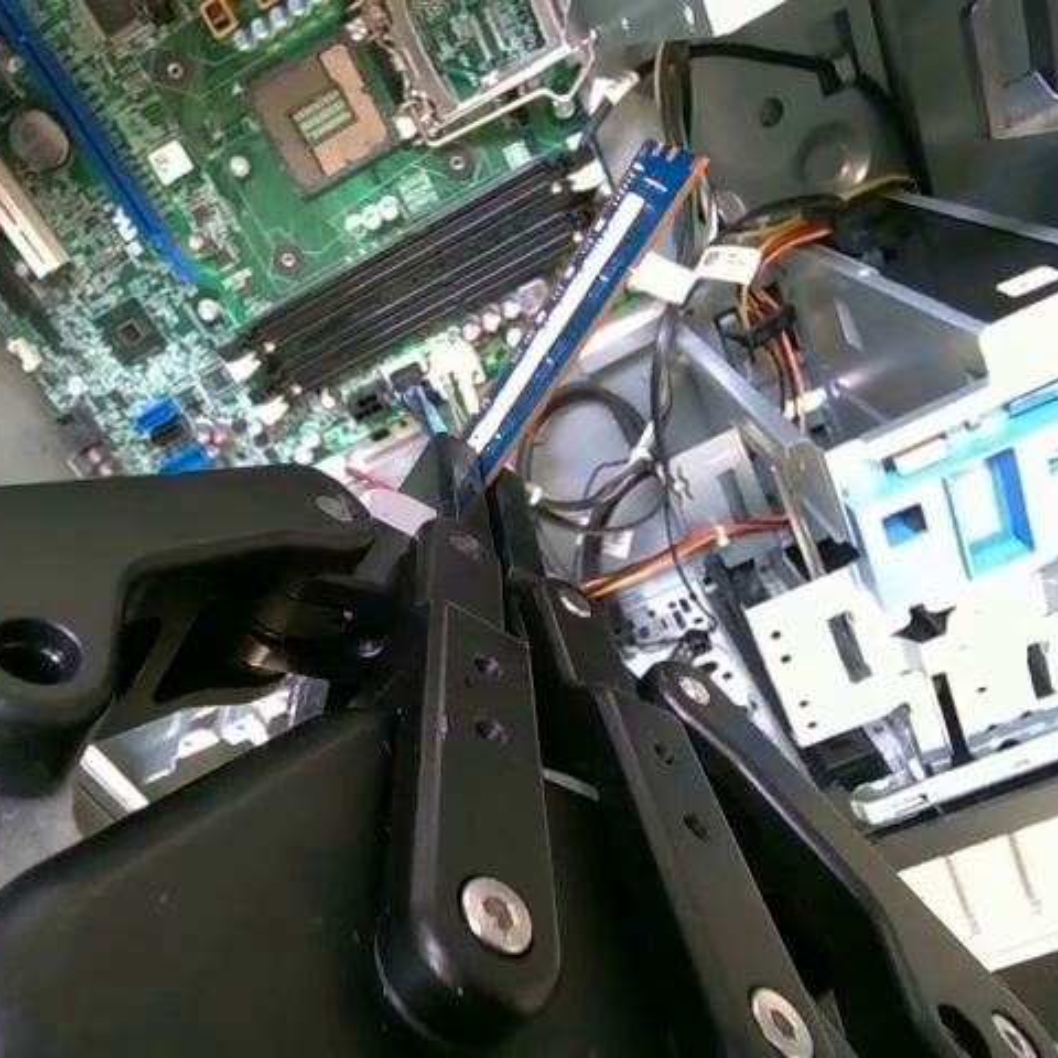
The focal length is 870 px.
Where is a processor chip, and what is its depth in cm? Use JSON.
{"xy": [318, 109], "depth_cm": 31.7}
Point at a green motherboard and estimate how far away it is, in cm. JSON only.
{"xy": [247, 115], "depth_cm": 31.8}
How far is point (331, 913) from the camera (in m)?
0.066
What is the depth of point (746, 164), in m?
0.338
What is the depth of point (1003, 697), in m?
0.274
